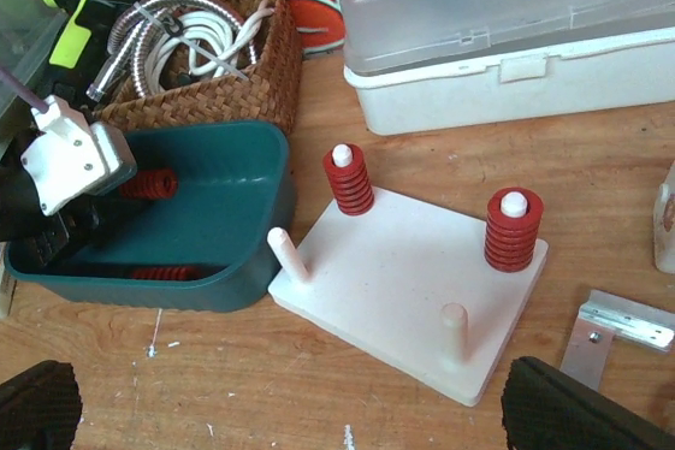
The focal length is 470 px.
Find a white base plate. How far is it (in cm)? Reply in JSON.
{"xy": [388, 265], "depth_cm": 33.5}
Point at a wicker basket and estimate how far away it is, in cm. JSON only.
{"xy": [267, 96], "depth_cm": 42.2}
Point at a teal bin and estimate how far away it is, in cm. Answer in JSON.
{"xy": [235, 193], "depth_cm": 44.3}
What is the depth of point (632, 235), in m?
0.309
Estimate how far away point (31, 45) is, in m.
0.499
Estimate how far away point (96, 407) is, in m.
0.352
